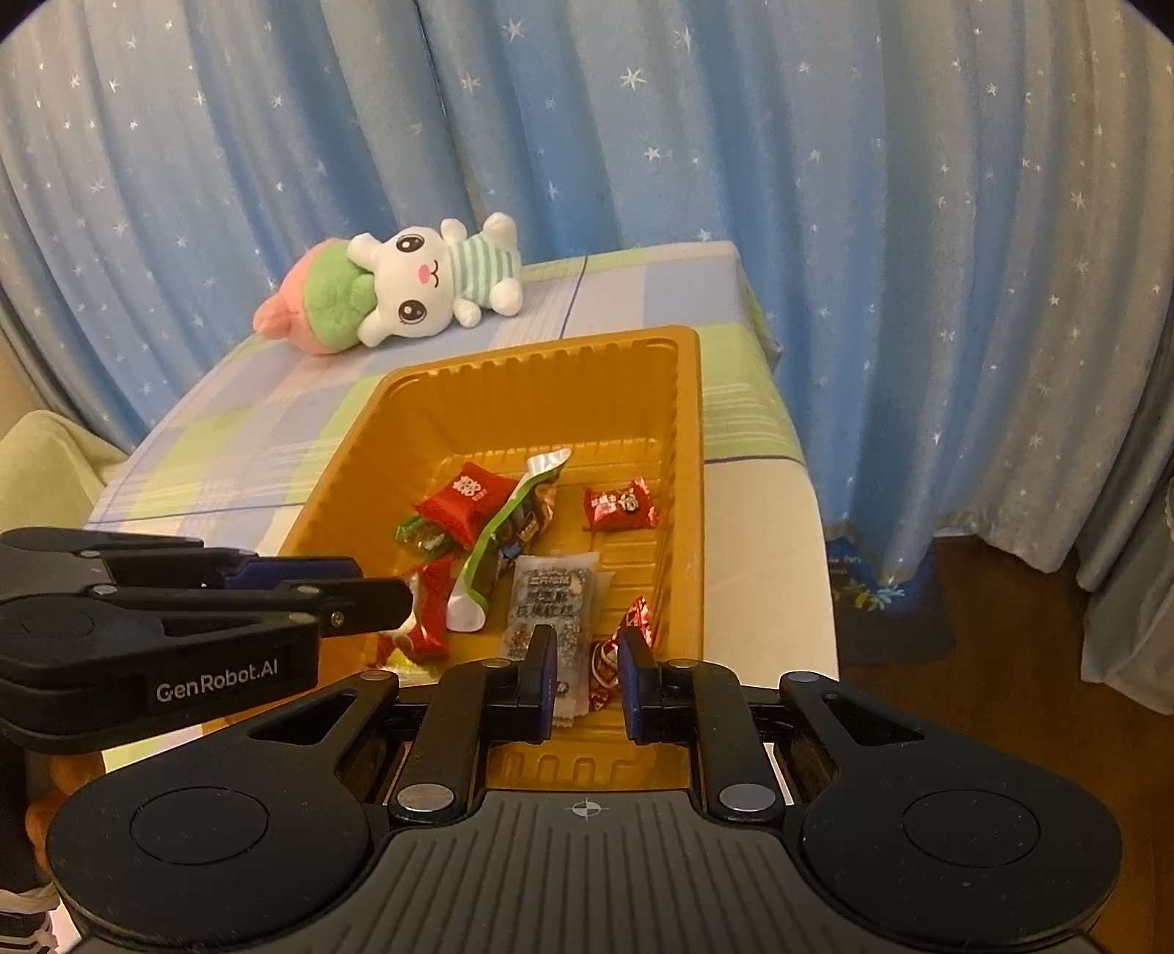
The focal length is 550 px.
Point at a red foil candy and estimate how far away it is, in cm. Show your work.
Pixel: (625, 508)
Opposite edges: (586, 514), (651, 501)
Apparent span = √((651 - 586)² + (514 - 501)²) = 66 px
Real span ≈ 3.6 cm
Distance from the camera = focal length · real span / apparent span = 550 · 3.6 / 66 = 30.0 cm
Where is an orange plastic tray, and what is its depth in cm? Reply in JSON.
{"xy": [617, 398], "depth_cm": 33.8}
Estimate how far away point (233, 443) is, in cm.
51.3
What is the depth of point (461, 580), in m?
0.27
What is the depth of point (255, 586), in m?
0.17
